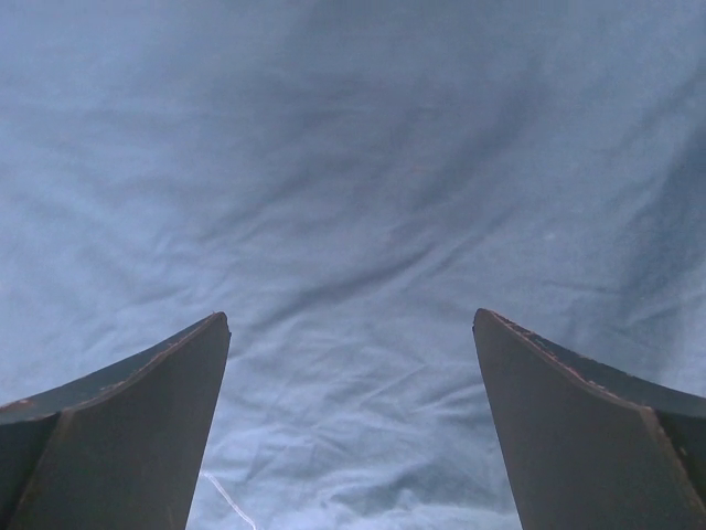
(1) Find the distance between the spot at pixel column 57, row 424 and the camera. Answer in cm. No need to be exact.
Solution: 6cm.
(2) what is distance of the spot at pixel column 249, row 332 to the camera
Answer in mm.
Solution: 234mm.
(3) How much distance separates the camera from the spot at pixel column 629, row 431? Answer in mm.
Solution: 67mm.
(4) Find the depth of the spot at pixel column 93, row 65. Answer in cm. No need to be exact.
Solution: 19cm.
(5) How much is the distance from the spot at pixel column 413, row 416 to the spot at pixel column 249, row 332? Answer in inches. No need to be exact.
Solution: 4in.
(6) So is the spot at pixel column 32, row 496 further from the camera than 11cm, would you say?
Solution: No.
